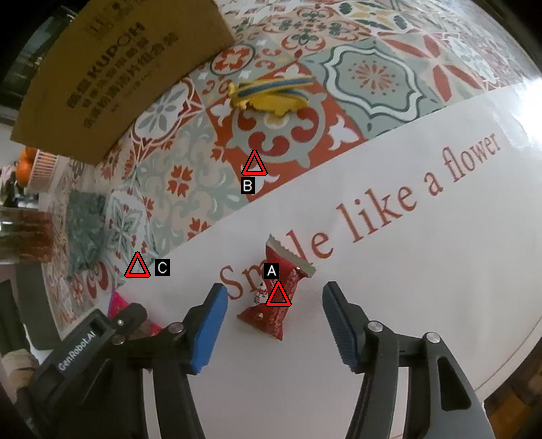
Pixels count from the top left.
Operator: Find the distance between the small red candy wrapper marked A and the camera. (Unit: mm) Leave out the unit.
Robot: 116
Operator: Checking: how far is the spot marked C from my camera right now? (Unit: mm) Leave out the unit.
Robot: 168
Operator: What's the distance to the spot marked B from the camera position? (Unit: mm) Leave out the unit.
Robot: 141
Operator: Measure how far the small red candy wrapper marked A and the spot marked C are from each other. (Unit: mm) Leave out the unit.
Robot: 143
